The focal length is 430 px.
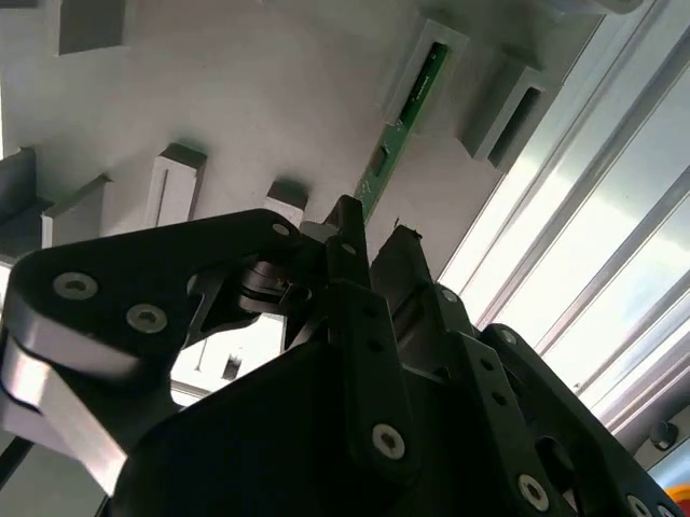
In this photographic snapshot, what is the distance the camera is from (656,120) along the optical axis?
17.2 cm

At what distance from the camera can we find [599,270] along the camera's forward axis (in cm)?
21.1

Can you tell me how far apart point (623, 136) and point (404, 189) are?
3.67 inches

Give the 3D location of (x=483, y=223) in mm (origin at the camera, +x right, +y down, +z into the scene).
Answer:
(66, -15, 201)

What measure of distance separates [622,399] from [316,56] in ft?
0.861

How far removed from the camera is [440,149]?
0.583ft

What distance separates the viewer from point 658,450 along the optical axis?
0.804 feet

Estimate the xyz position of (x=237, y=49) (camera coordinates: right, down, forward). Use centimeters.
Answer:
(-4.0, -7.8, 16.1)

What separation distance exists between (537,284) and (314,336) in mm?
160

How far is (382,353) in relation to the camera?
0.082 metres

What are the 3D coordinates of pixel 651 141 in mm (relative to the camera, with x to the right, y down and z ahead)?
(129, -48, 177)

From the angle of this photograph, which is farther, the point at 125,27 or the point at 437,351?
the point at 125,27

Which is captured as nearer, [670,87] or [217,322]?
[217,322]

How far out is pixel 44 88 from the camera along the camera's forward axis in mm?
173

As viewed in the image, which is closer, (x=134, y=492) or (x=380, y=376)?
(x=134, y=492)

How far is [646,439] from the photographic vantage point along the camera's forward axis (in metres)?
0.268

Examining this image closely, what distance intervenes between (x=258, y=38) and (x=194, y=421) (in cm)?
14.3

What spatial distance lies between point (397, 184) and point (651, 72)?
0.350 ft

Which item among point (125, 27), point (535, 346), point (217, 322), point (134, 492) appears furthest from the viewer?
point (535, 346)

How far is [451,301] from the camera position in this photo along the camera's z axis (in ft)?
0.406

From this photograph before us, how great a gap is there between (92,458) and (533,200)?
0.618ft

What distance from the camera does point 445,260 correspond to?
0.677 ft

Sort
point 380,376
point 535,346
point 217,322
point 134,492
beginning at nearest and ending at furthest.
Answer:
point 134,492 → point 380,376 → point 217,322 → point 535,346
